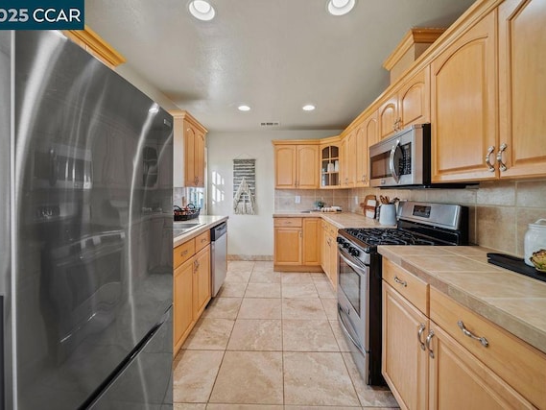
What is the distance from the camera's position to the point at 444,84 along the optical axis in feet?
4.66

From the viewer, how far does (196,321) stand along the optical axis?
7.38ft

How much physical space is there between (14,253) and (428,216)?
7.23ft

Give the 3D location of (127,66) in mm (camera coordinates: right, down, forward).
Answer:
(-1340, -1268, 2235)

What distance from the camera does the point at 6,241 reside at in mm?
461

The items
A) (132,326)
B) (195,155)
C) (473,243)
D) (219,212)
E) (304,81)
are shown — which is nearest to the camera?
(132,326)

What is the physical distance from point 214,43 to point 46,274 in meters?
1.98

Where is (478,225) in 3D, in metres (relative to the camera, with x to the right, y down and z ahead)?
(1.27, 0.13, 1.53)

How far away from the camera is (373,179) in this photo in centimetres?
240

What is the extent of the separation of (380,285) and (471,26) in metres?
1.45

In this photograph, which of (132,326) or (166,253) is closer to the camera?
(132,326)

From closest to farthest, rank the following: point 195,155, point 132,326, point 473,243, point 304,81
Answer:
point 132,326
point 473,243
point 304,81
point 195,155

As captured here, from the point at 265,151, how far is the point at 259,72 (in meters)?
2.24

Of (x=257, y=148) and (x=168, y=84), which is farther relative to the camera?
(x=257, y=148)

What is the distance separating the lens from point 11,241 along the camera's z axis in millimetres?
466

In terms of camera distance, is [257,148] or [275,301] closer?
[275,301]

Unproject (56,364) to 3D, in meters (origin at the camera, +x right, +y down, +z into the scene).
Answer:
(-0.51, 0.37, 0.57)

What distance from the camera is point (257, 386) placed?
1598mm

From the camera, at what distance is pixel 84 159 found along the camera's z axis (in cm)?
63

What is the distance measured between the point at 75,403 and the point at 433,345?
1267 millimetres

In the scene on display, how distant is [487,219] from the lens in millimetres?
1459

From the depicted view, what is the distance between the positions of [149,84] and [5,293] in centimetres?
269

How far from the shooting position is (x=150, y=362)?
0.97 meters
